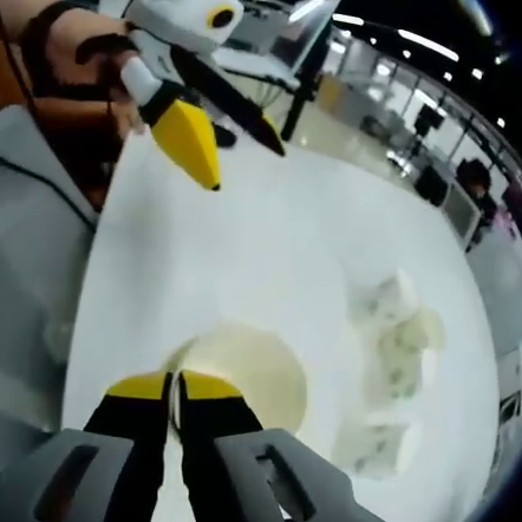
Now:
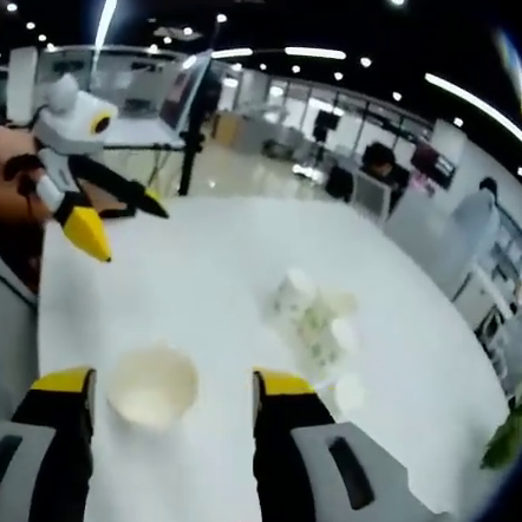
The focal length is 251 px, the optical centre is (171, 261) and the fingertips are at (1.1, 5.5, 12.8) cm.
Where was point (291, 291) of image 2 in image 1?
[394, 295]
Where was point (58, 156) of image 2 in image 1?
[157, 42]
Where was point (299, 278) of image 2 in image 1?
[406, 283]
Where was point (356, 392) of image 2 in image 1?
[418, 440]
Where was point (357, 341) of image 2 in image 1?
[434, 381]
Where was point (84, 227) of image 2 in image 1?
[186, 130]
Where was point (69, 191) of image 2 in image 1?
[169, 81]
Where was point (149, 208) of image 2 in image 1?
[263, 138]
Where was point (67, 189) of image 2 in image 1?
[167, 78]
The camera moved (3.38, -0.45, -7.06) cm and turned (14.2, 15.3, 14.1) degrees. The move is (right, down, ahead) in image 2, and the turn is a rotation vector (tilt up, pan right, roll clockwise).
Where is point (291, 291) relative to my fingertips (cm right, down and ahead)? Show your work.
Match in image 1: (394, 295)
Lens distortion: too large to triangulate
Depth by eye ≈ 30.8 cm
Right of the camera ≈ 16.0 cm
Down from the camera ≈ 4.0 cm
From the fingertips = (right, down, depth) − fingertips = (16.0, 4.0, 30.8) − (1.1, 5.5, 12.8) = (14.9, -1.5, 18.0) cm
Between the fingers? no
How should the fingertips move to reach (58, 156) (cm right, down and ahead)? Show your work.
Match in image 1: (157, 42)
Lens distortion: too large to triangulate
Depth by eye ≈ 22.4 cm
Right of the camera ≈ -11.6 cm
Down from the camera ≈ -10.8 cm
From the fingertips = (right, down, depth) − fingertips = (-11.6, -10.8, 22.4) − (1.1, 5.5, 12.8) = (-12.7, -16.3, 9.6) cm
Between the fingers? no
